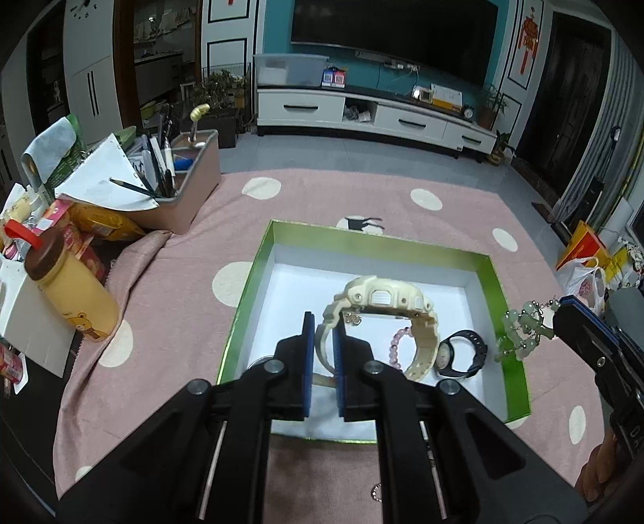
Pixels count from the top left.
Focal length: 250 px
How far does the pink dotted cloth at 173,306 lie from the point of view of this shot? Roughly is fine.
Approximately 254 mm
The cream watch at 382,300 is how far from the camera? Roughly is fine.
Approximately 105 mm
Camera-wise, the green box at 378,244 or the pink pen holder at 176,189, which is closer?
The green box
Give me the depth of the black watch at 462,356. Roughly is fine.
Approximately 245 mm
Please report the distance between the lens and the spot at 417,328. Roughly is fine.
Approximately 127 mm
Does the spot at 387,50 fall at a range of less than 800 mm from the camera?
No
